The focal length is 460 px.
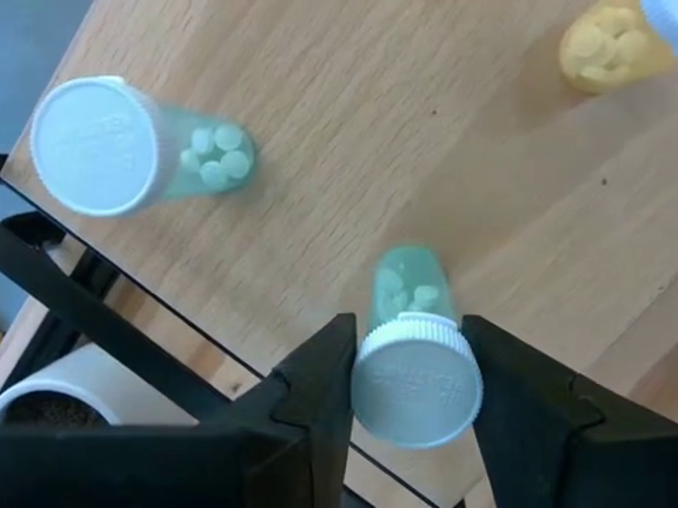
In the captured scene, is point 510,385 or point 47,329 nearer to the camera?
point 510,385

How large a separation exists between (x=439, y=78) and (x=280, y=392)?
106mm

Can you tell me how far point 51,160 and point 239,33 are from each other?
74 millimetres

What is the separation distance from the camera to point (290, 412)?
0.06 meters

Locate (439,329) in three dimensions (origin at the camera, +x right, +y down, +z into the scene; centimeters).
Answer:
(1.9, 1.4, 8.5)

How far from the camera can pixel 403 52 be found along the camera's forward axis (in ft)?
0.44

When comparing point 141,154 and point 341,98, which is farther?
point 341,98

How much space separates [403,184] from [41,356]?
30.8 centimetres

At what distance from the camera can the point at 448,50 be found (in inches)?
5.22

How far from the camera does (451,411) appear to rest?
8.6 centimetres

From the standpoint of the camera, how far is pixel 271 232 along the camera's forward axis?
0.499 feet

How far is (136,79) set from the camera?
14.9cm

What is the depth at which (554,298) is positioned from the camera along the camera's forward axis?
0.465 ft

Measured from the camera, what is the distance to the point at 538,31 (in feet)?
0.42

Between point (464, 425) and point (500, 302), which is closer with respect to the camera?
point (464, 425)

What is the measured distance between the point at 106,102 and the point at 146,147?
0.036ft

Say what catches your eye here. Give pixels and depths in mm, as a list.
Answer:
- green bottle (132,141): 89 mm

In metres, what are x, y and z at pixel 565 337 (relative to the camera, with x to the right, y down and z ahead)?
(0.074, 0.028, 0.144)
